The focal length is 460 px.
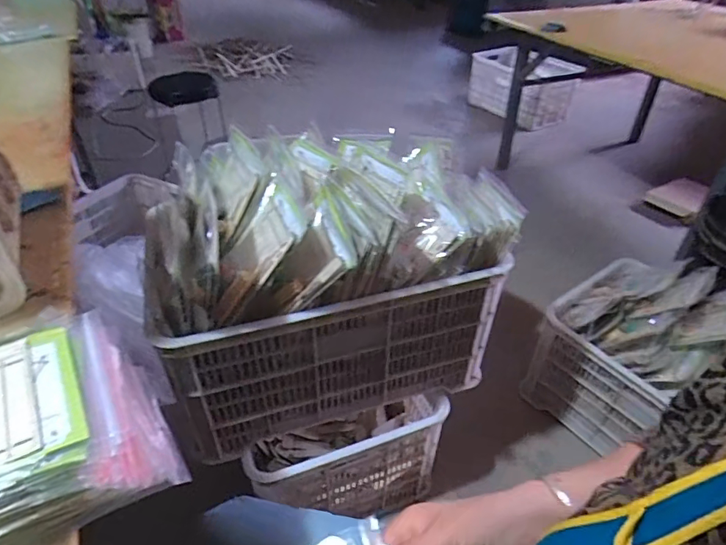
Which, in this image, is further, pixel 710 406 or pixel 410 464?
pixel 410 464

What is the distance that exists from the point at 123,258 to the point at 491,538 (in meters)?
1.16

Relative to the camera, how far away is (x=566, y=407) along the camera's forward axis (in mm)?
1231

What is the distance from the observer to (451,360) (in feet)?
2.97

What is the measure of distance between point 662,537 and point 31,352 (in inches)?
18.45

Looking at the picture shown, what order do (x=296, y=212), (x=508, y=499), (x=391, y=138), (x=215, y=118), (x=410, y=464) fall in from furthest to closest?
(x=215, y=118) > (x=410, y=464) > (x=391, y=138) > (x=296, y=212) > (x=508, y=499)

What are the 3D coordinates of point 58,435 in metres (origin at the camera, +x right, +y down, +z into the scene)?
(-0.222, 0.119, 0.338)

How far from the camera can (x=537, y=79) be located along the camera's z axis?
241.1 cm

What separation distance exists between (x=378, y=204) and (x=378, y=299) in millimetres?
149

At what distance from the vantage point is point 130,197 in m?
1.62

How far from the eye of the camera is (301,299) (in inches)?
26.60

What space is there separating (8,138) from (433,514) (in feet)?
3.62

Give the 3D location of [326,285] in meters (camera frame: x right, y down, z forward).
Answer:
(-0.053, 0.019, 0.664)

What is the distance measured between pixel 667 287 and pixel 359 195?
2.807 feet

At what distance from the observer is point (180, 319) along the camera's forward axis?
2.172 ft

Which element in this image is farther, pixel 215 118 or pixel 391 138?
pixel 215 118

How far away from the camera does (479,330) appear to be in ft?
2.90

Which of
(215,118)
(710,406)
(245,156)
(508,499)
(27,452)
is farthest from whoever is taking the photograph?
(215,118)

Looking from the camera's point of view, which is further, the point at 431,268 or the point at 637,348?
the point at 637,348

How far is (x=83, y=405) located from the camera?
14.35 inches

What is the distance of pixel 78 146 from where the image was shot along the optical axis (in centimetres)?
185.7

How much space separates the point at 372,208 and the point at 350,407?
41.1cm

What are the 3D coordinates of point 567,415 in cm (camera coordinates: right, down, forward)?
(54.3, 37.9, 123.3)
